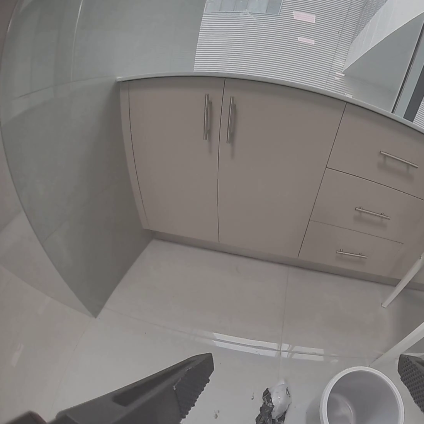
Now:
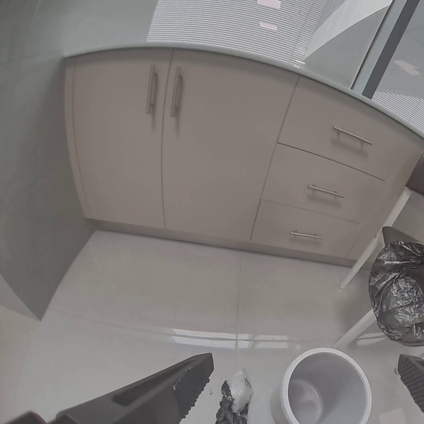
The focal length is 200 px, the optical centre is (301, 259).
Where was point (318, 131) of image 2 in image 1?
[366, 156]
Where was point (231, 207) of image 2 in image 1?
[282, 226]
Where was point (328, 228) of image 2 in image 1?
[373, 247]
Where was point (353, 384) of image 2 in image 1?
[388, 403]
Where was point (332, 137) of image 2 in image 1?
[379, 162]
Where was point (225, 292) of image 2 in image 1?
[272, 305]
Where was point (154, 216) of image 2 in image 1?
[209, 231]
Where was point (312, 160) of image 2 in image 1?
[360, 183]
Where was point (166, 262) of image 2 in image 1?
[218, 273]
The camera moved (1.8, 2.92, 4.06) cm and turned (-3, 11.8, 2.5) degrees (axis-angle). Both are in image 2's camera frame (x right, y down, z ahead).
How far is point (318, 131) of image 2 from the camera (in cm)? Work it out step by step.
In image 1: (366, 156)
Lens distortion: too large to triangulate
Estimated depth ≈ 57.7 cm
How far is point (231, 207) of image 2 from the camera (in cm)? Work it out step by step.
In image 1: (282, 226)
Lens distortion: small
Without the rotation = (282, 226) rotated by (3, -11.8, -2.5) degrees = (237, 215)
Shift in y = 215 - 207 = 8 px, too small to triangulate
Estimated depth ≈ 73.9 cm
